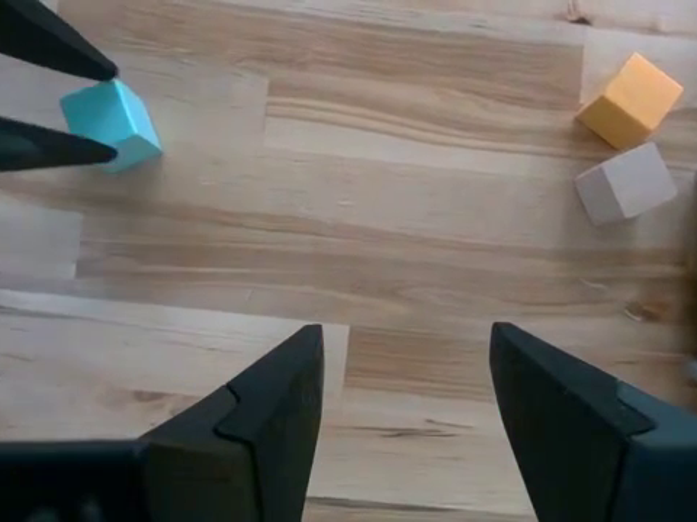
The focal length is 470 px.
please estimate depth for pixel <259, 158>
Report lengths in centimetres. Answer: roughly 25.3 cm
Depth to the tan block at <625, 183>, please. Report lengths in centimetres. Answer: roughly 22.1 cm
Now find how far the tan block at <625, 183> is from the orange block at <633, 97>. Report lengths in centimetres. Answer: roughly 4.3 cm
Any idea how far pixel <259, 158> is from pixel <684, 177>? Report lengths in centimetres. Answer: roughly 23.3 cm
what depth is the orange block at <633, 97> at
Report lengths in centimetres. Answer: roughly 22.4 cm
